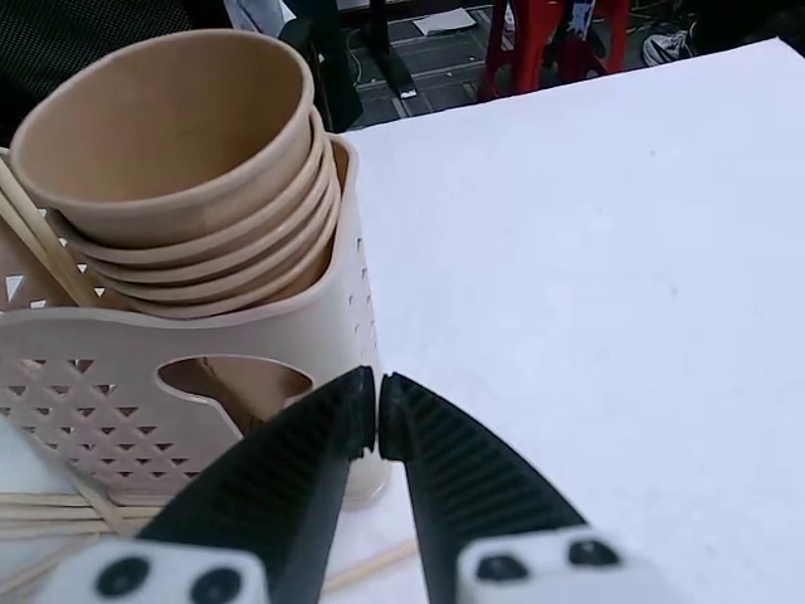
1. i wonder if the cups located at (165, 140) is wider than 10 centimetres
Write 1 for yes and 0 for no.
0
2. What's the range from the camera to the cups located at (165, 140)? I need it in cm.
17.3
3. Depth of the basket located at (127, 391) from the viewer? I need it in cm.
19.1
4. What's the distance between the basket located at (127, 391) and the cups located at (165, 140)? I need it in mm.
83
